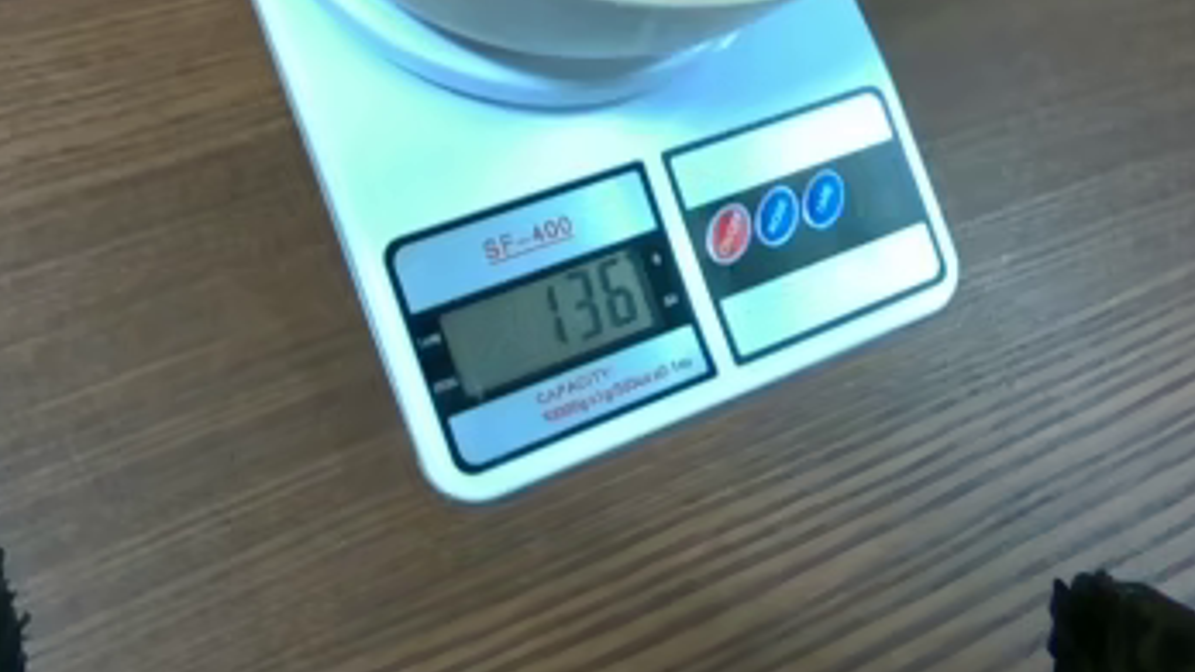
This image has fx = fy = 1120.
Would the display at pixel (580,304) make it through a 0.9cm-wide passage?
no
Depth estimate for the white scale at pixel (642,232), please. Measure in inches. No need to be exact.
11
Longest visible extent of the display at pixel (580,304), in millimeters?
48
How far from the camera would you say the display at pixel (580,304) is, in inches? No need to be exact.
10
